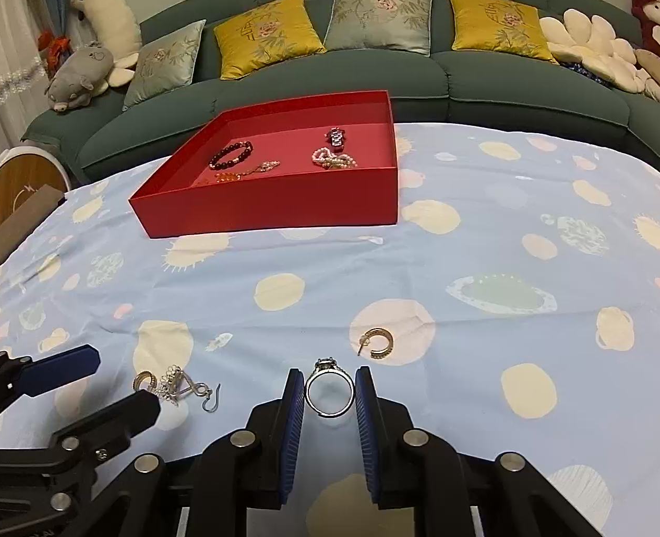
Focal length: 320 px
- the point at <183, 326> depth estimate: 0.200m
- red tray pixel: <276, 205>
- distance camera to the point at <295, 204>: 0.241m
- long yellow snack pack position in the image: no long yellow snack pack in this image
